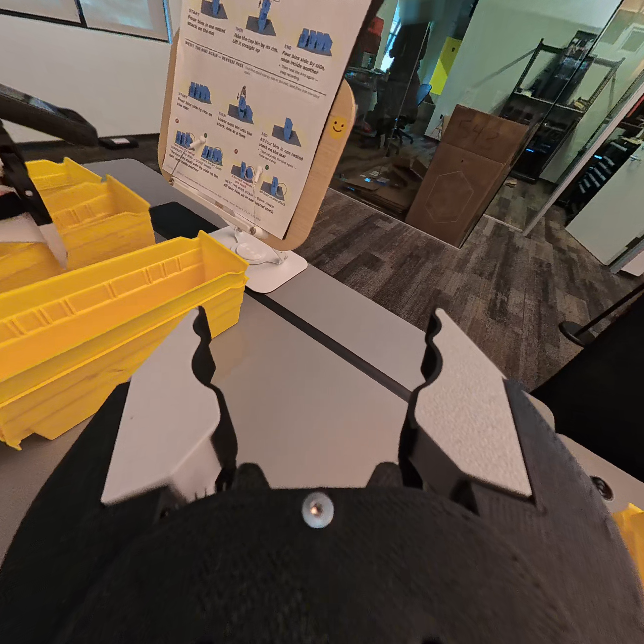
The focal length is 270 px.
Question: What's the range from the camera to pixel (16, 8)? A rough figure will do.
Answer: That's 181 centimetres.

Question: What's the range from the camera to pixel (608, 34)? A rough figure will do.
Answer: That's 376 centimetres.

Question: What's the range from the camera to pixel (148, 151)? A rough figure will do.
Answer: That's 259 centimetres.

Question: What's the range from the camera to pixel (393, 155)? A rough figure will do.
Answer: That's 443 centimetres.

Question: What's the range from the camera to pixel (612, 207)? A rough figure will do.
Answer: That's 309 centimetres.

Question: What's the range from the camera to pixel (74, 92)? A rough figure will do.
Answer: That's 218 centimetres.

